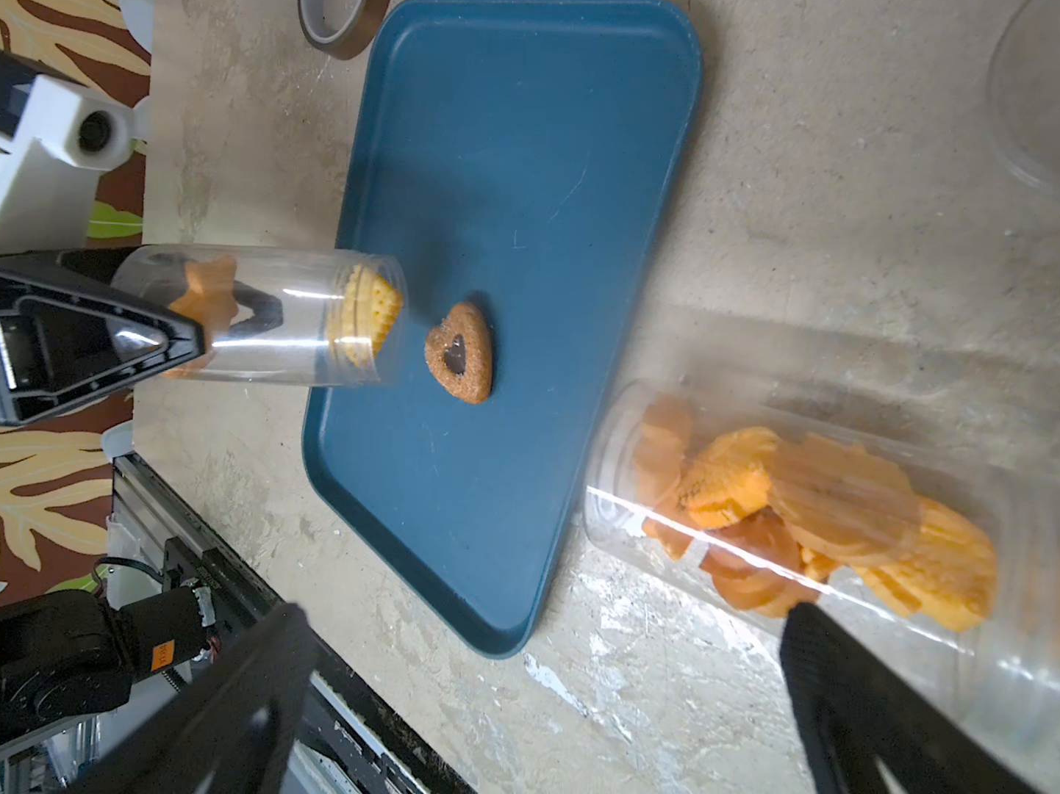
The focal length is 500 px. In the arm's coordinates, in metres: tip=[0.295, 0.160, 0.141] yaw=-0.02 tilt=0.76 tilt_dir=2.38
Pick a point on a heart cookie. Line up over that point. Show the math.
Heart cookie: pixel (462, 355)
Going straight down, the gripper lands at: (699, 516)
Offset right in the picture ≈ -0.133 m
Offset up in the picture ≈ 0.052 m
Picture right, in the arm's axes = (cos(yaw), sin(yaw)) = (cos(-0.02), sin(-0.02)) = (1.000, -0.020)
Picture up, in the arm's axes = (-sin(yaw), cos(yaw)) = (0.020, 1.000)
Move = offset right × picture right + offset up × picture up = -0.133 × (1.000, -0.020) + 0.052 × (0.020, 1.000) = (-0.132, 0.055) m
New position = tip + move = (0.295, 0.160) + (-0.132, 0.055) = (0.163, 0.215) m
Length of the move = √((-0.132)² + 0.055²) = 0.143 m
Lined up before the move (within 0.02 m)? 0.143 ≥ 0.02, so no
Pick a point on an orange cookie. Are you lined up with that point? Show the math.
Orange cookie: pixel (209, 284)
Going straight down, the gripper lands at: (699, 516)
Offset right in the picture ≈ -0.205 m
Offset up in the picture ≈ 0.082 m
Picture right, in the arm's axes = (cos(yaw), sin(yaw)) = (cos(-0.02), sin(-0.02)) = (1.000, -0.020)
Picture up, in the arm's axes = (-sin(yaw), cos(yaw)) = (0.020, 1.000)
Move = offset right × picture right + offset up × picture up = -0.205 × (1.000, -0.020) + 0.082 × (0.020, 1.000) = (-0.203, 0.086) m
New position = tip + move = (0.295, 0.160) + (-0.203, 0.086) = (0.092, 0.246) m
Length of the move = √((-0.203)² + 0.086²) = 0.220 m
Lined up (within 0.02 m)? 0.220 ≥ 0.02, so no
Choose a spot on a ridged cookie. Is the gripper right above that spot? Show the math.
Ridged cookie: pixel (364, 321)
Going straight down, the gripper lands at: (699, 516)
Offset right in the picture ≈ -0.144 m
Offset up in the picture ≈ 0.066 m
Picture right, in the arm's axes = (cos(yaw), sin(yaw)) = (cos(-0.02), sin(-0.02)) = (1.000, -0.020)
Picture up, in the arm's axes = (-sin(yaw), cos(yaw)) = (0.020, 1.000)
Move = offset right × picture right + offset up × picture up = -0.144 × (1.000, -0.020) + 0.066 × (0.020, 1.000) = (-0.143, 0.069) m
New position = tip + move = (0.295, 0.160) + (-0.143, 0.069) = (0.152, 0.229) m
Length of the move = √((-0.143)² + 0.069²) = 0.159 m
Lined up (within 0.02 m)? 0.159 ≥ 0.02, so no
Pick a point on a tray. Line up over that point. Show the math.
Tray: pixel (514, 142)
Going straight down, the gripper lands at: (699, 516)
Offset right in the picture ≈ -0.106 m
Offset up in the picture ≈ 0.157 m
Picture right, in the arm's axes = (cos(yaw), sin(yaw)) = (cos(-0.02), sin(-0.02)) = (1.000, -0.020)
Picture up, in the arm's axes = (-sin(yaw), cos(yaw)) = (0.020, 1.000)
Move = offset right × picture right + offset up × picture up = -0.106 × (1.000, -0.020) + 0.157 × (0.020, 1.000) = (-0.103, 0.159) m
New position = tip + move = (0.295, 0.160) + (-0.103, 0.159) = (0.192, 0.319) m
Length of the move = √((-0.103)² + 0.159²) = 0.189 m
Lined up before the move (within 0.02 m)? 0.189 ≥ 0.02, so no
